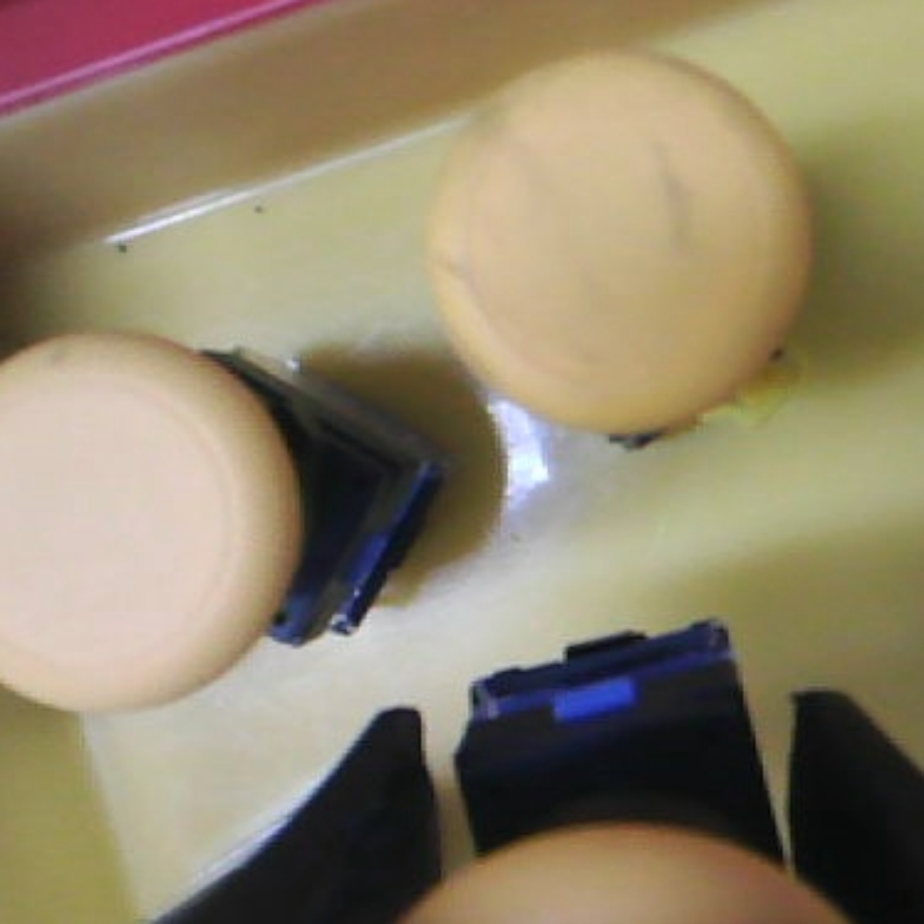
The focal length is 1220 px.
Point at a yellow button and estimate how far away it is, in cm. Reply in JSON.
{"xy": [618, 231], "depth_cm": 12.0}
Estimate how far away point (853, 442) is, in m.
0.192
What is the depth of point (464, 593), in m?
0.197
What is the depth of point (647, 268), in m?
0.120
